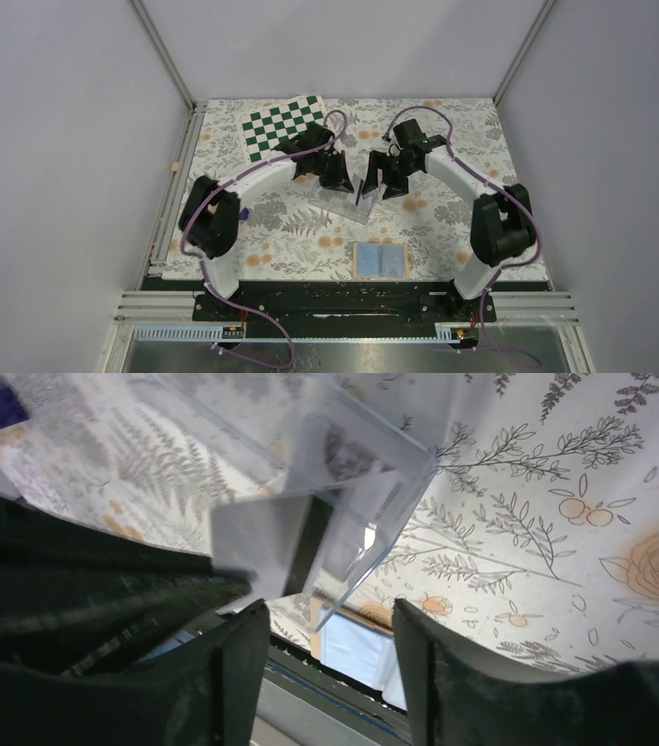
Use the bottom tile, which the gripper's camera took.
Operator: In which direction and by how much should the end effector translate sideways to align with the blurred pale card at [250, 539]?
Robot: 3cm left
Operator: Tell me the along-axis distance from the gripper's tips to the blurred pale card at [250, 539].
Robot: 1cm
